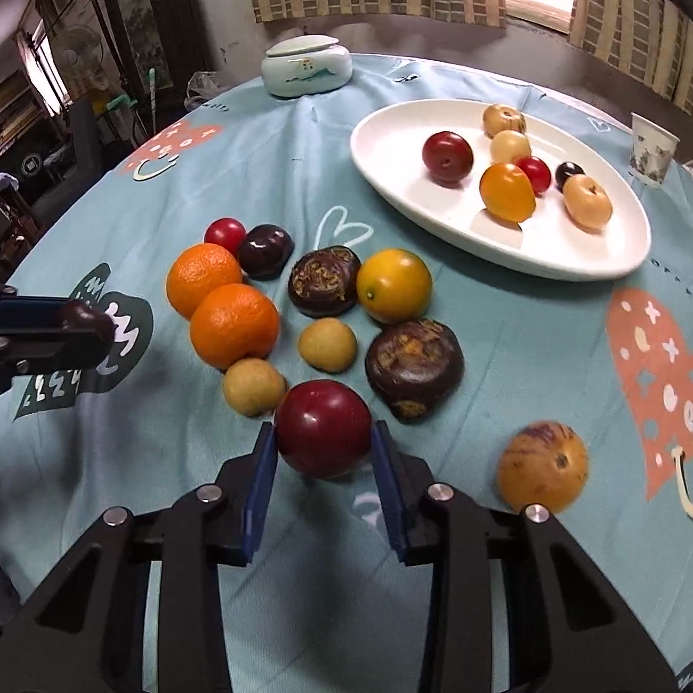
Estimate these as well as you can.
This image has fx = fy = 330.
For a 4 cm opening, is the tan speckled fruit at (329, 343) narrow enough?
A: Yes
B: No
A

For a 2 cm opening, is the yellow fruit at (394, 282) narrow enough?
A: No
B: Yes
A

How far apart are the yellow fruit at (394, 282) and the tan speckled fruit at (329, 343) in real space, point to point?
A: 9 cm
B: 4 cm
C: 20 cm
B

